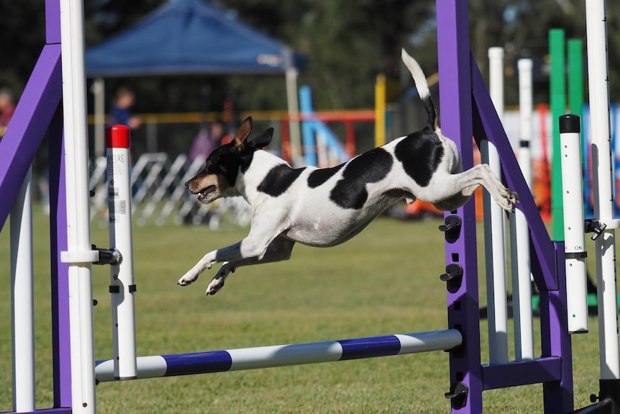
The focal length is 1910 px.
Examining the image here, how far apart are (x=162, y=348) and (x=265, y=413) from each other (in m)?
4.16

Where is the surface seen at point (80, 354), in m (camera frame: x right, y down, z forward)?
(-0.75, 0.48, 6.24)

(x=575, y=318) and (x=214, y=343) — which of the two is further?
(x=214, y=343)

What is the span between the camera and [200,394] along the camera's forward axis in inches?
440

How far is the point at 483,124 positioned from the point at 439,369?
421cm

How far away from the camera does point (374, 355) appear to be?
25.6 feet

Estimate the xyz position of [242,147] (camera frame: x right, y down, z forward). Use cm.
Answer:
(-27, -24, 768)

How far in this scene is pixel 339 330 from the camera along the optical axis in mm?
14977

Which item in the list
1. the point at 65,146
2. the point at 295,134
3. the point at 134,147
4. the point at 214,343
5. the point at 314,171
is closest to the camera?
the point at 65,146

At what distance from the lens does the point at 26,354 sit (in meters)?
6.81

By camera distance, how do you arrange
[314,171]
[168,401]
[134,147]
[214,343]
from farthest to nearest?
[134,147] > [214,343] > [168,401] > [314,171]

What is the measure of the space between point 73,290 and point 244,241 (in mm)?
1337

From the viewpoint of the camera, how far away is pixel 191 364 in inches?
277

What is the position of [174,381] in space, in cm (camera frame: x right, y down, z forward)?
(-86, 111, 1212)

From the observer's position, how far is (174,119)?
50500mm

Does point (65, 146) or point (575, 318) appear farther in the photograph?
point (575, 318)

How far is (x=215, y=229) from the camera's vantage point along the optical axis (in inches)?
1368

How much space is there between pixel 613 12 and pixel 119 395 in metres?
68.8

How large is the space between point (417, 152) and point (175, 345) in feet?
22.9

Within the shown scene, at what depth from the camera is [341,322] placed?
15734mm

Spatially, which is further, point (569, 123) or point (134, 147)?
point (134, 147)

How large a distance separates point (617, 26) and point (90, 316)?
240ft

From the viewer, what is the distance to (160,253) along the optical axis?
27.0m
